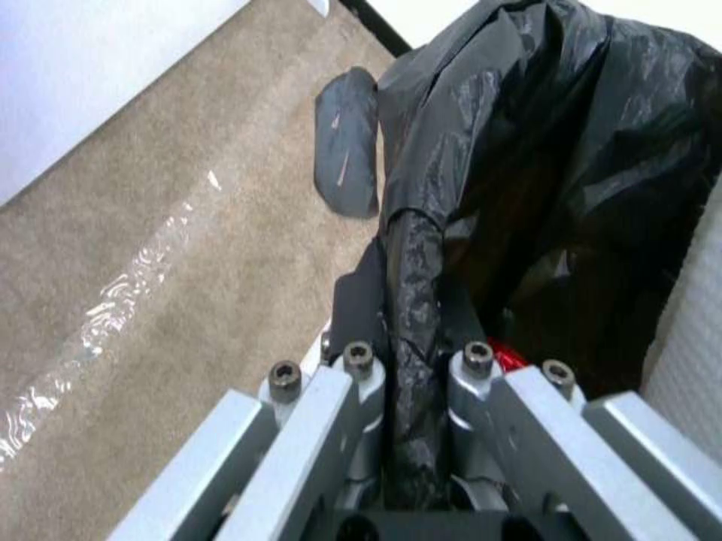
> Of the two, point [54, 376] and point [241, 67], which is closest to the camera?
point [54, 376]
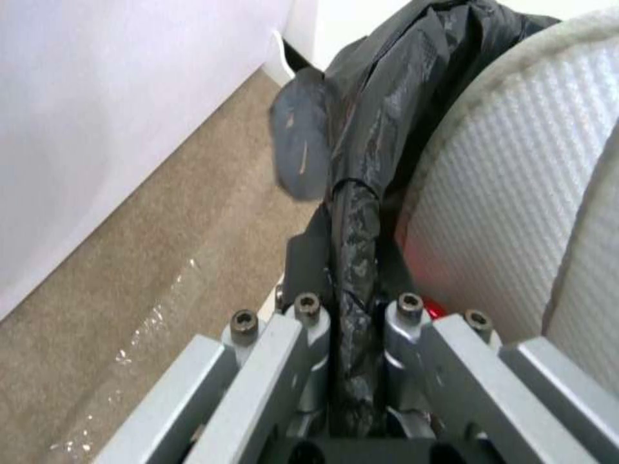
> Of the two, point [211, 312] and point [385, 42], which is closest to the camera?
point [385, 42]
